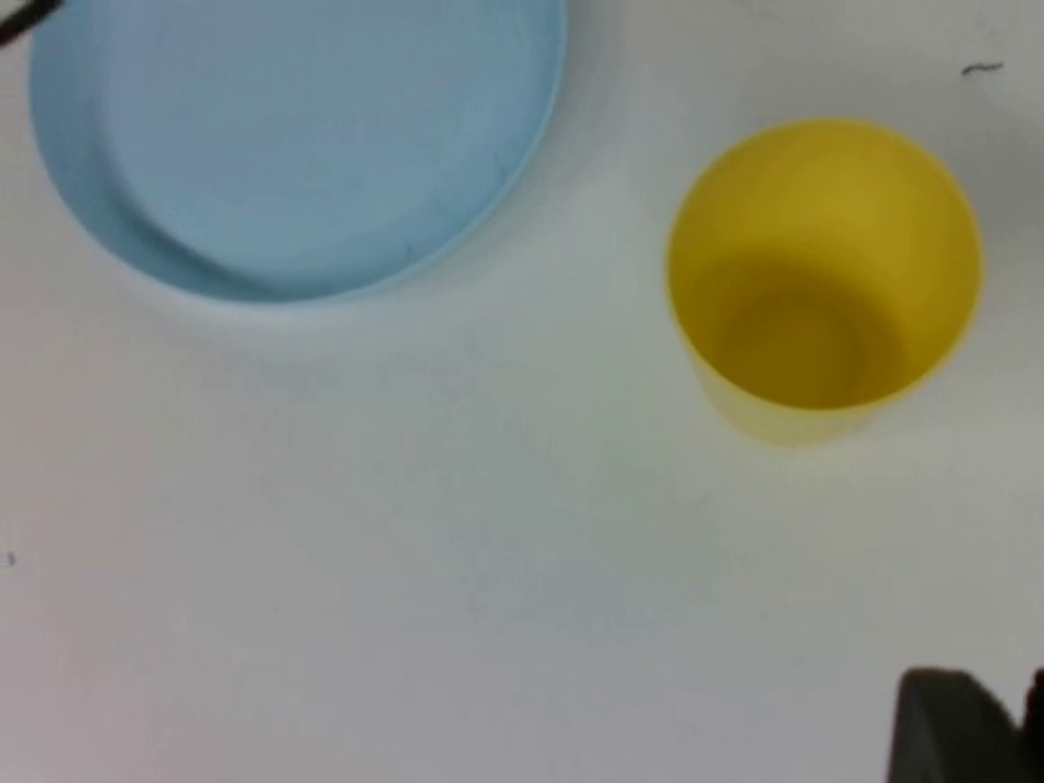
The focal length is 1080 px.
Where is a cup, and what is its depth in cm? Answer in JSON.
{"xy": [827, 270], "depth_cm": 34.7}
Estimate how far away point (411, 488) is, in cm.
37.3
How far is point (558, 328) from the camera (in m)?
0.377
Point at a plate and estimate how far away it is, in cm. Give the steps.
Pixel: (297, 146)
Endpoints: (40, 151), (533, 151)
Apparent size = 533 − 40 = 493 px
Physical size ≈ 17.6 cm
Distance from the camera = focal length × physical size / apparent size = 1080 × 17.6 / 493 = 38.6 cm
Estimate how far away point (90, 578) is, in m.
0.380
